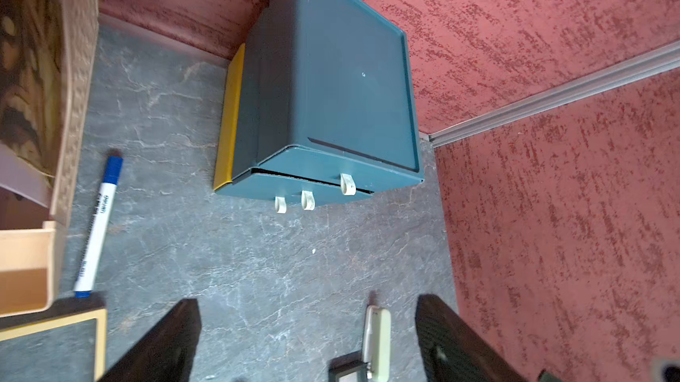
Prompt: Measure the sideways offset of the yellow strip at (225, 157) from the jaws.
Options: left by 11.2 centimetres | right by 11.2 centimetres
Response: left by 11.2 centimetres

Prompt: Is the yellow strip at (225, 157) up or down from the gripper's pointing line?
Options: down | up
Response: down

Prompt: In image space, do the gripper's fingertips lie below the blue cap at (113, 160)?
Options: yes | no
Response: yes

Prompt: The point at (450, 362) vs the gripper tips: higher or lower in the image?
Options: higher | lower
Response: lower

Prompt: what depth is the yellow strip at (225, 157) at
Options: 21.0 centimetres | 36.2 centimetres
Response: 36.2 centimetres

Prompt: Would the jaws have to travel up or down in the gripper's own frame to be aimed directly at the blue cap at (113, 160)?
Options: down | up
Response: down

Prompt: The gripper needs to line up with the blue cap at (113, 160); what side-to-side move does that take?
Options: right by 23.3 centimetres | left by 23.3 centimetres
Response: left by 23.3 centimetres

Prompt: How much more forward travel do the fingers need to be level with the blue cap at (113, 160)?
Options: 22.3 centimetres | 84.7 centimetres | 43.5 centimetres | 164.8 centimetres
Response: 22.3 centimetres

